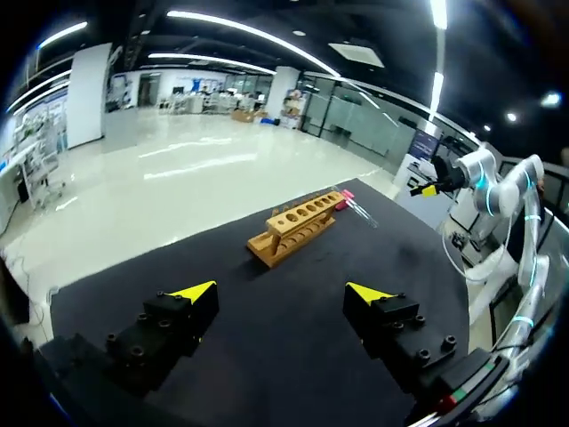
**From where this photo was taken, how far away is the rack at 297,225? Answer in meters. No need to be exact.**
0.31

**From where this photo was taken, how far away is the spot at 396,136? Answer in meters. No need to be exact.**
4.64

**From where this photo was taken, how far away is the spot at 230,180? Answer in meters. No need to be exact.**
2.34

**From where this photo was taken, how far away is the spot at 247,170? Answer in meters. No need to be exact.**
2.71

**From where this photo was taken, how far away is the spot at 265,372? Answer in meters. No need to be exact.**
0.17

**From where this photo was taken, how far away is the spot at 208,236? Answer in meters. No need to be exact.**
0.35

